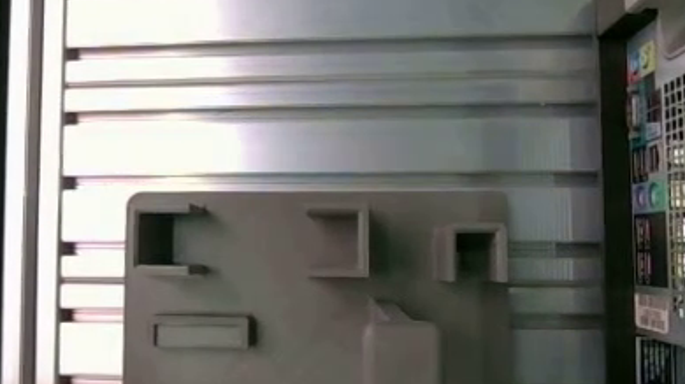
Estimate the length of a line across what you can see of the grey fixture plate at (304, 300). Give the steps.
Actual span ≈ 21.7 cm
Edge pixels: (123, 372), (511, 372)
Apparent span = 511 − 123 = 388 px
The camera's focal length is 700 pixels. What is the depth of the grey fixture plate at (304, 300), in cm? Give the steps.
Depth = focal length × actual span ÷ apparent span = 700 × 21.7 ÷ 388 = 39.1 cm
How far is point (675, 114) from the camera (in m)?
0.322
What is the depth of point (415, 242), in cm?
39.1
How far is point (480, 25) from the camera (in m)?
0.397
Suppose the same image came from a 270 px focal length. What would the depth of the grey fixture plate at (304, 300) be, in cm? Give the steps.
Depth = focal length × actual span ÷ apparent span = 270 × 21.7 ÷ 388 = 15.1 cm
